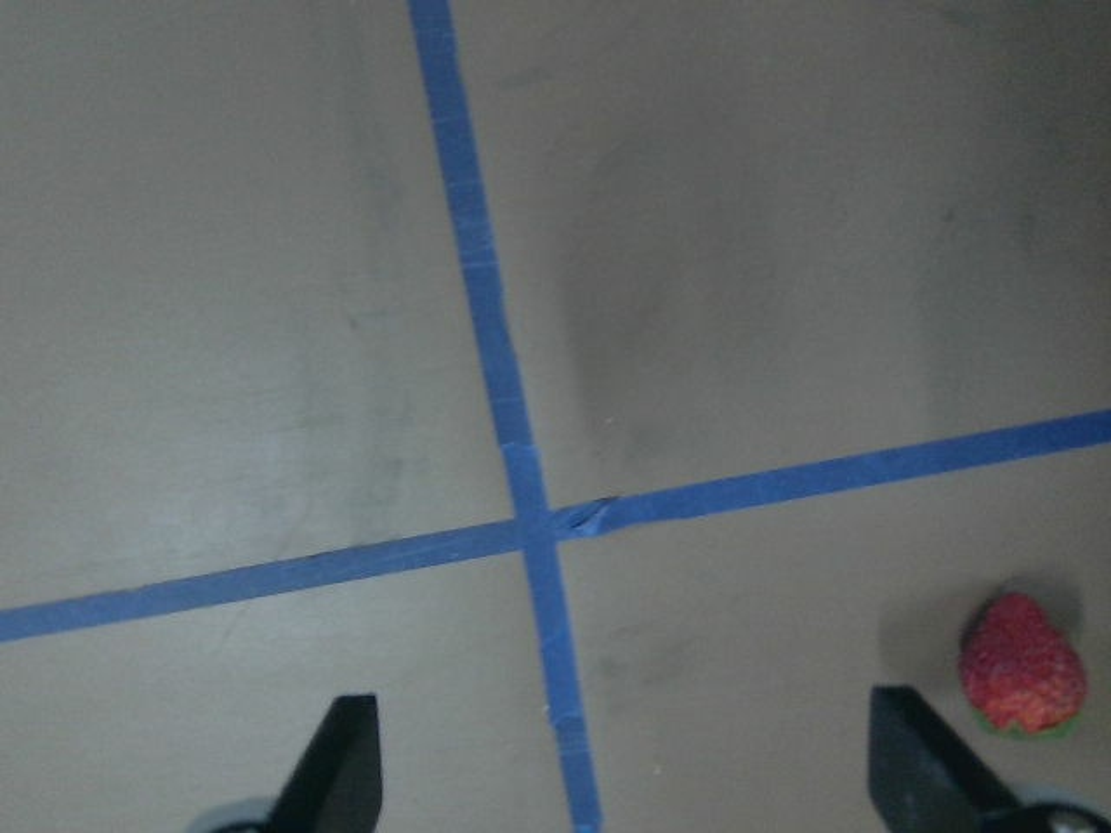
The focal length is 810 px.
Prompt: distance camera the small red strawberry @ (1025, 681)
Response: 22.0 centimeters.

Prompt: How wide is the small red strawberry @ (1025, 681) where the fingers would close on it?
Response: 3.2 centimeters.

